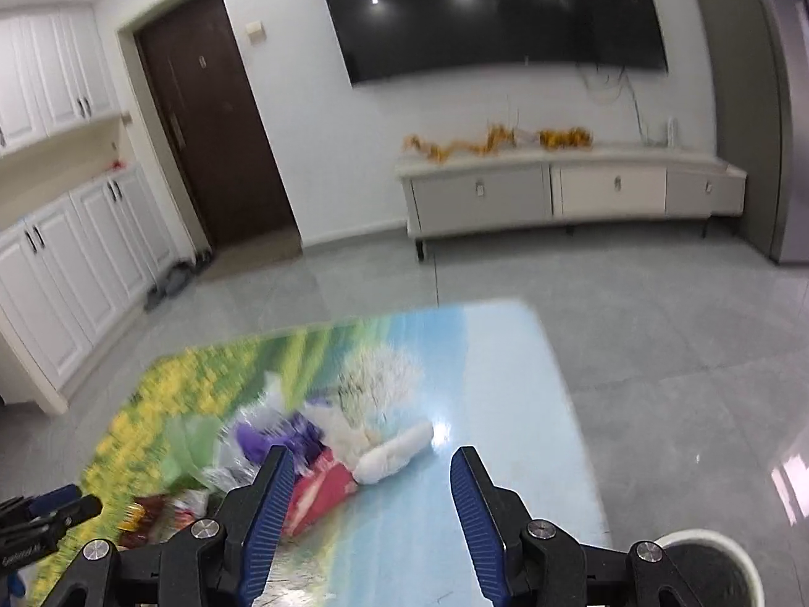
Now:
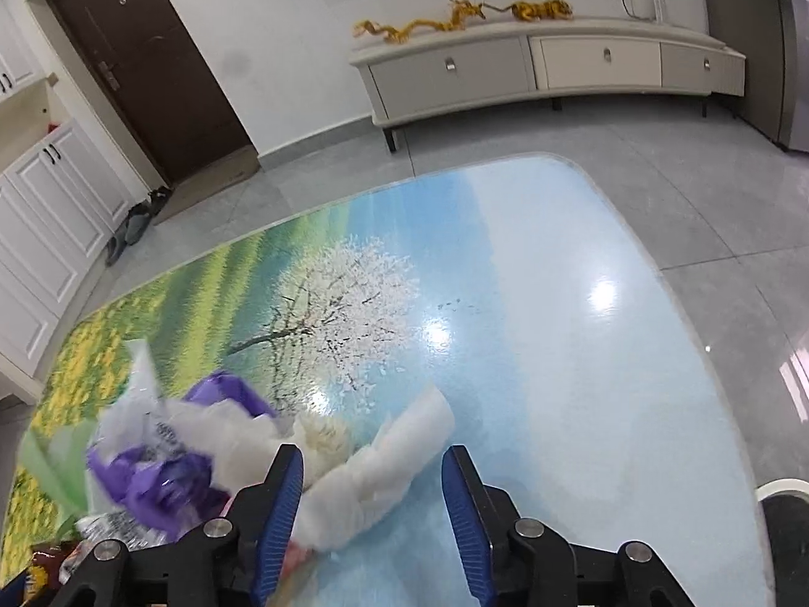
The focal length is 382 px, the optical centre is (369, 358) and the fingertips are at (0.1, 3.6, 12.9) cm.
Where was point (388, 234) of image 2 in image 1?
[411, 344]
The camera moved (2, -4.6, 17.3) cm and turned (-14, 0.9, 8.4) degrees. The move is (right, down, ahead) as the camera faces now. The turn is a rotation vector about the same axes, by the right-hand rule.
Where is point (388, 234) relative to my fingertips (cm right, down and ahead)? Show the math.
In image 1: (411, 344)
Lens distortion: small
Without the rotation = (411, 344) rotated by (14, -0.9, -8.4) degrees = (397, 242)
Parallax in x = 397 - 388 = 9 px, too small to triangulate
Depth by eye ≈ 23.8 cm
Right of the camera ≈ 1.2 cm
Down from the camera ≈ -8.0 cm
From the fingertips = (right, down, depth) - fingertips = (1.2, -8.0, 23.8) - (0.1, 3.6, 12.9) = (1.1, -11.6, 10.9) cm
Is that point where the fingertips would close? no
